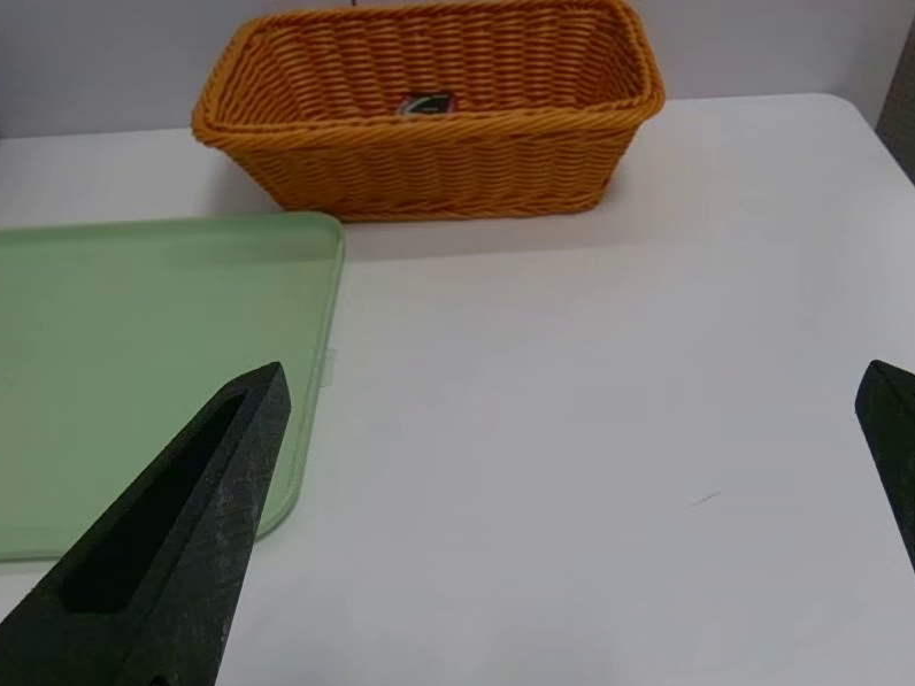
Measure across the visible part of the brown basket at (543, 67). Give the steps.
True size ~ 28.5 cm
Edges: (193, 121), (663, 101)
Apparent size = sqrt((663 - 193)**2 + (121 - 101)**2) = 470 px
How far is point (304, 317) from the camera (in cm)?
44.8
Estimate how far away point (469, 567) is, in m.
0.335
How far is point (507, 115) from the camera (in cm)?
43.6
